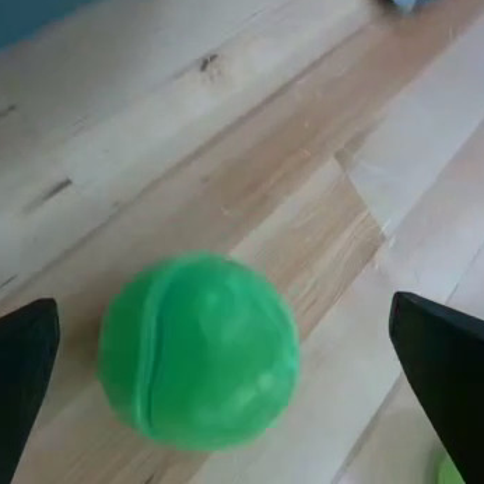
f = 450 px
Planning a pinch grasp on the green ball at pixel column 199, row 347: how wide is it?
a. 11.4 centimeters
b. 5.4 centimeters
b
